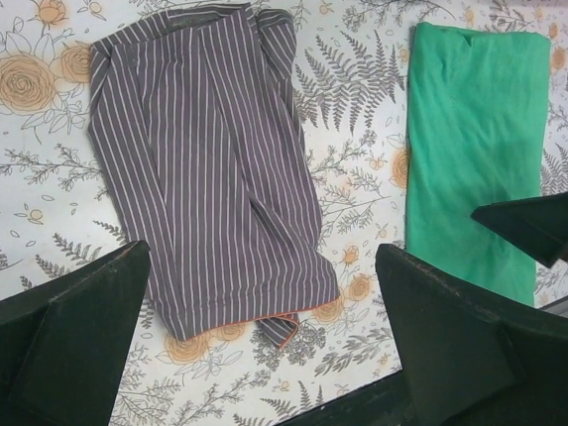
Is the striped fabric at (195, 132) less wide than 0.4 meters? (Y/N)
Y
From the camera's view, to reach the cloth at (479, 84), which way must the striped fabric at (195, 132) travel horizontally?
right
